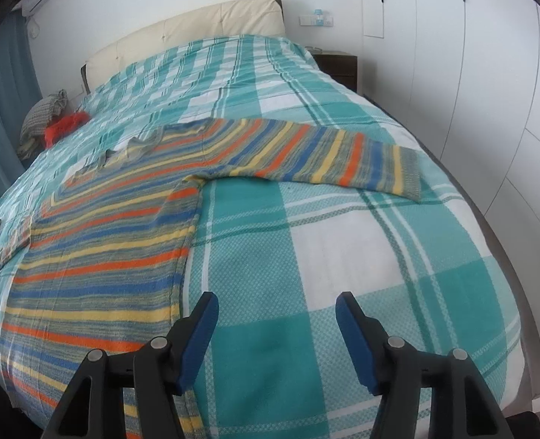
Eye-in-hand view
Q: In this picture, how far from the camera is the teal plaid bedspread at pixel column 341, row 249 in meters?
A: 0.178m
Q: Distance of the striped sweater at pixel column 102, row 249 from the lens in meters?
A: 0.212m
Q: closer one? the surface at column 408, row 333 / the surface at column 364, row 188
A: the surface at column 408, row 333
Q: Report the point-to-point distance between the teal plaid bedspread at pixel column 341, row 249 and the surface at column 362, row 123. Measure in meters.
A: 0.234m
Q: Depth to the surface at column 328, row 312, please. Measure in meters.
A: 0.145m
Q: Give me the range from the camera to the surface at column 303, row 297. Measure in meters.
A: 0.156m
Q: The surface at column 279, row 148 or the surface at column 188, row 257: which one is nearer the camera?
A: the surface at column 188, row 257
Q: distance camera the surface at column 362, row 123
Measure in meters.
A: 0.314m
